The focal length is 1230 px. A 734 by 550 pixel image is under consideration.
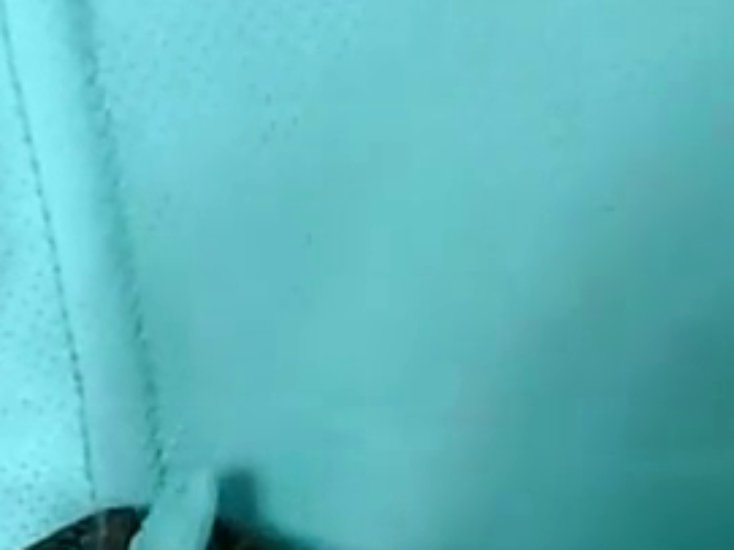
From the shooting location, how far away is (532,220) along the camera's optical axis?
12.1 cm

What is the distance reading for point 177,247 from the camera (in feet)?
0.386

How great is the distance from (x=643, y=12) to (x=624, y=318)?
0.029 m

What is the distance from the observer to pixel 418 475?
0.417ft

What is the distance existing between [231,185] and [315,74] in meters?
0.013

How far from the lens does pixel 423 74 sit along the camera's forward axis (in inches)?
4.54

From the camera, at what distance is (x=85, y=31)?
110 millimetres

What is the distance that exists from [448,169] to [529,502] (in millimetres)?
36

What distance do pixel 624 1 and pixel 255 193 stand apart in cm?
3.7

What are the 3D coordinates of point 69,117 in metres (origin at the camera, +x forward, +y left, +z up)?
(0.112, 0.027, 0.015)

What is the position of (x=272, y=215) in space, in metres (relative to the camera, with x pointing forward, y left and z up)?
(0.118, 0.009, 0.006)

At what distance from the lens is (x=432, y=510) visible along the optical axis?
128 millimetres

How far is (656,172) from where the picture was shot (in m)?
0.121

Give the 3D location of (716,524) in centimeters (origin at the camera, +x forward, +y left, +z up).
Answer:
(13.2, -3.6, -2.6)

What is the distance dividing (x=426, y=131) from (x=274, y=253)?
0.72 inches

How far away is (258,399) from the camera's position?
12.4 cm

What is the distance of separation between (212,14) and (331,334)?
3.3 centimetres

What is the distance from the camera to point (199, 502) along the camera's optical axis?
123 millimetres
